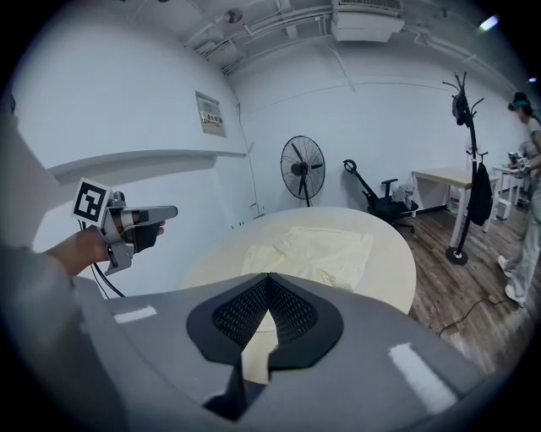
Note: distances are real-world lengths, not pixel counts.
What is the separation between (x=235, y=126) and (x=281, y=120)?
0.688 metres

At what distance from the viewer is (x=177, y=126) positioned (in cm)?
80.9

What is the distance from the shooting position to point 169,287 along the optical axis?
2.373 feet

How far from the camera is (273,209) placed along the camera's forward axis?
214.8 cm

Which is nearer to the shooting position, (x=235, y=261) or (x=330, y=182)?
(x=235, y=261)

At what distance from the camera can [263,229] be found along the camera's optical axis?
79.2 cm

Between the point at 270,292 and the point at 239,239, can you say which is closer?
the point at 270,292

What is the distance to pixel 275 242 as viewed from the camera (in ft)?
1.884

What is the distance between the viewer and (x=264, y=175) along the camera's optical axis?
1991mm

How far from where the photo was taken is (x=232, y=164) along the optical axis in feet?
5.335

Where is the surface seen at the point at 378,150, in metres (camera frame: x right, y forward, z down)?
(1.500, 1.382, -0.841)

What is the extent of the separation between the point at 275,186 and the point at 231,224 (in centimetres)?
90.7

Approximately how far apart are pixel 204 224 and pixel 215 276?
0.863m

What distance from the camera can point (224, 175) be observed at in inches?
58.33

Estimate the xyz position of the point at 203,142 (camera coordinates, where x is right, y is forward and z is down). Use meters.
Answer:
(-0.665, 1.076, -0.669)

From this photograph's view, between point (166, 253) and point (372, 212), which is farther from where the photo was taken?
point (372, 212)

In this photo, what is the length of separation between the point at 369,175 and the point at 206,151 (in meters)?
2.105
